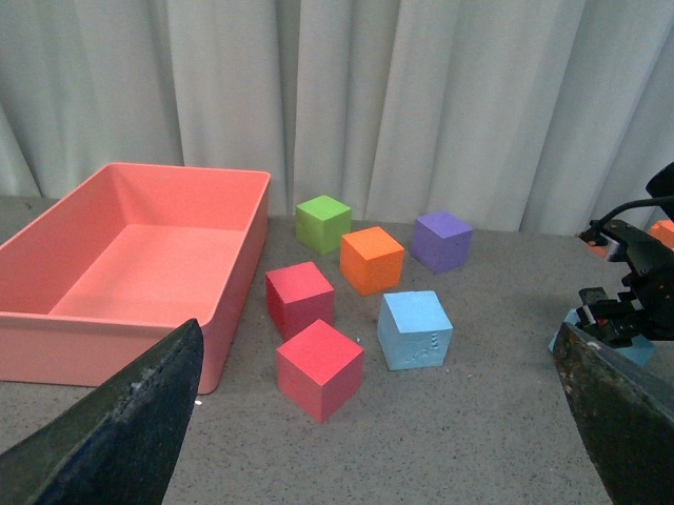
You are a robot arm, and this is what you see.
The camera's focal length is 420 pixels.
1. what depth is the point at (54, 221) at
494mm
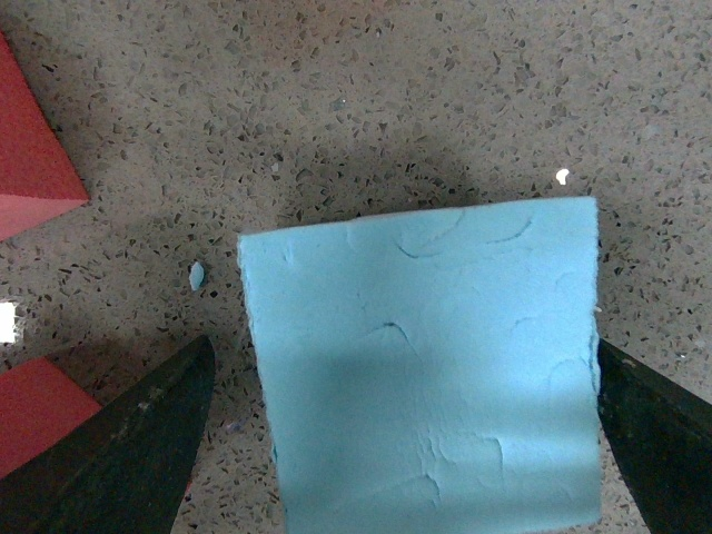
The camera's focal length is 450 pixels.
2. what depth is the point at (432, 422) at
74mm
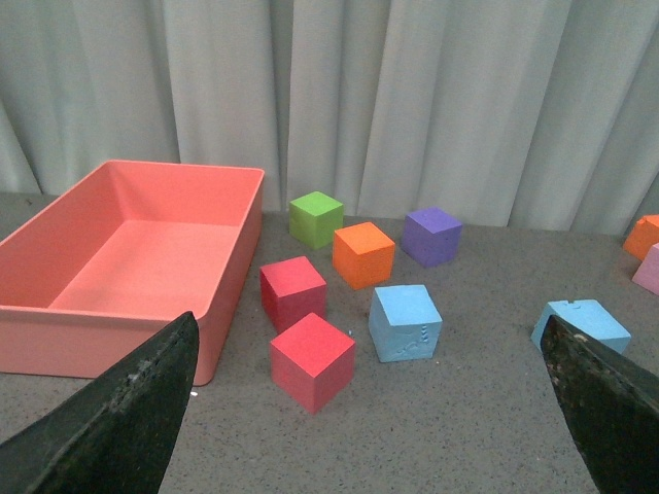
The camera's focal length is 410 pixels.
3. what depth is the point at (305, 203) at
630mm
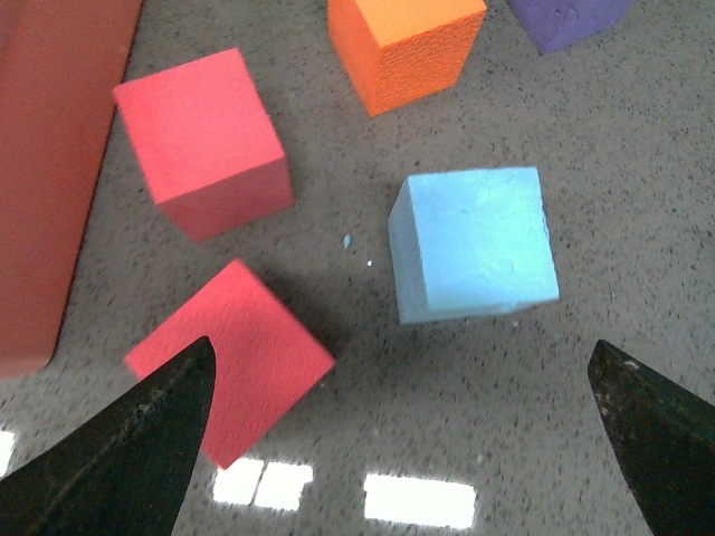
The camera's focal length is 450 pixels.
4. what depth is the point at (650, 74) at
289mm
